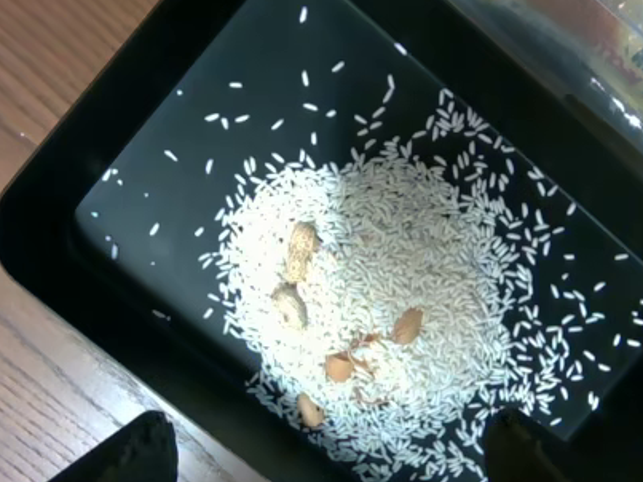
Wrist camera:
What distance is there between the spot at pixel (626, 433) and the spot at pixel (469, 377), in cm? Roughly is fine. Straight line: 7 cm.
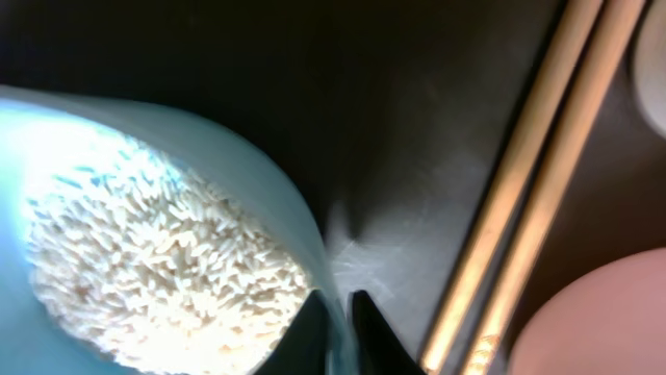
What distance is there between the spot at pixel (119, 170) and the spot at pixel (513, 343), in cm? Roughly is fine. Straight line: 14 cm.
